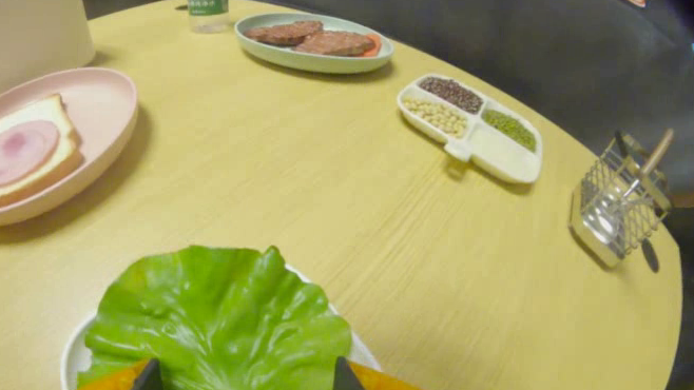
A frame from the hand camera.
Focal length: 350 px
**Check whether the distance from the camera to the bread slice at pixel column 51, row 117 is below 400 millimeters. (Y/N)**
Y

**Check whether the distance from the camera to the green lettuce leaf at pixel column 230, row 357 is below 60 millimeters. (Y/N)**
N

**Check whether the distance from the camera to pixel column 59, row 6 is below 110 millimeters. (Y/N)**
N

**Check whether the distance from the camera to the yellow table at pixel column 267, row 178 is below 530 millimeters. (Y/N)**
Y

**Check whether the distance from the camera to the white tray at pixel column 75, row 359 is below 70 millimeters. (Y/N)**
N

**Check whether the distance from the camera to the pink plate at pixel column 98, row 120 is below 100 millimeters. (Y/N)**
N

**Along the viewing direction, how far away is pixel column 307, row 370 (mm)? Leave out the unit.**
128

